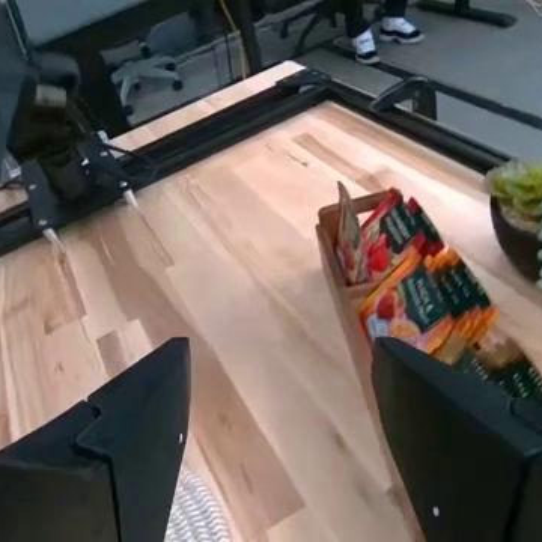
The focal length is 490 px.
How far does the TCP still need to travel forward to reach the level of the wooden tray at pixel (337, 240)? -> 11.3 in
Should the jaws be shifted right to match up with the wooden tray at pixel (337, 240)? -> yes
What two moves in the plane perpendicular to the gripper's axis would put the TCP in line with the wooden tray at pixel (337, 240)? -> 2.6 in right, then 2.4 in down
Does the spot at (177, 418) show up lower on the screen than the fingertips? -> yes
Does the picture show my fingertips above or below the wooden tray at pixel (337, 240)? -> below
